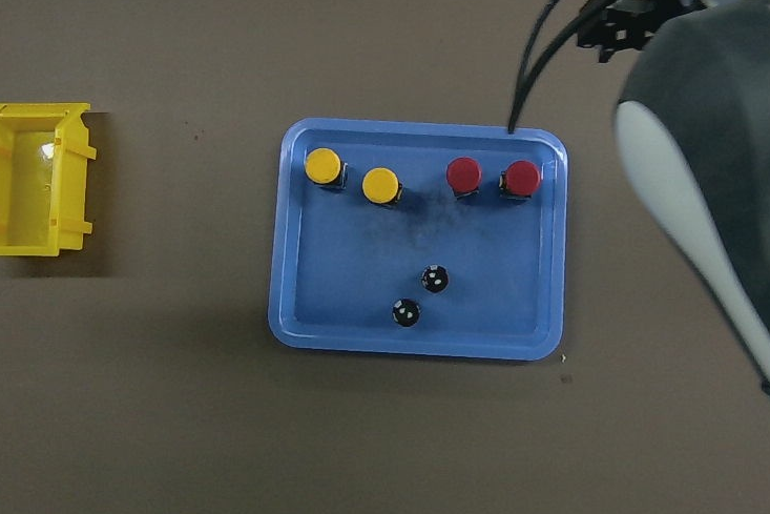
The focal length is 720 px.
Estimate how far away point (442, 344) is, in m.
0.81
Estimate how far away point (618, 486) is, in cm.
81.7
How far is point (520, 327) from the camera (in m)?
0.84
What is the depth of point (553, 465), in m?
0.82
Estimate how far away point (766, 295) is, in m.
0.28
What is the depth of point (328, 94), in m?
0.88
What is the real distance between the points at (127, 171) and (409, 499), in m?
0.50
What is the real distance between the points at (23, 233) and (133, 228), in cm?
13.1
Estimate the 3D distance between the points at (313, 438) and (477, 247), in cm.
28.9
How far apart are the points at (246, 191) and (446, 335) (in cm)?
29.1
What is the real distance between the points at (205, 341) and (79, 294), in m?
0.16
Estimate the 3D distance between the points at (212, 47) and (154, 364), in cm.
38.4
